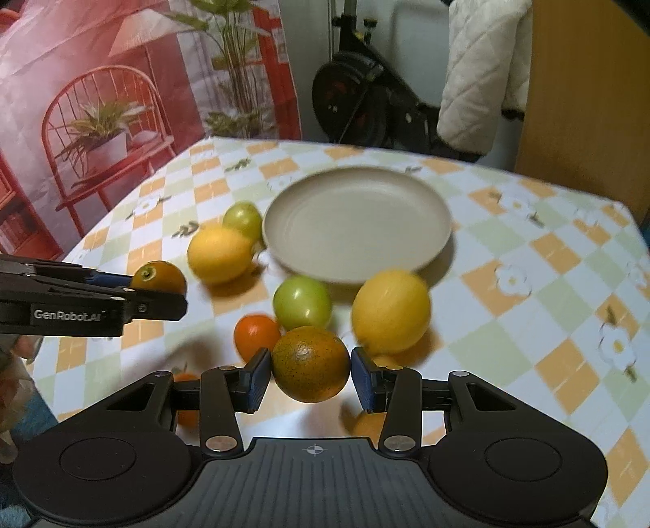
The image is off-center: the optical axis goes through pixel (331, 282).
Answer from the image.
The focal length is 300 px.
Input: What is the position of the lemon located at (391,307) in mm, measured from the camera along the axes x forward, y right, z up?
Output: (195, 52, -15)
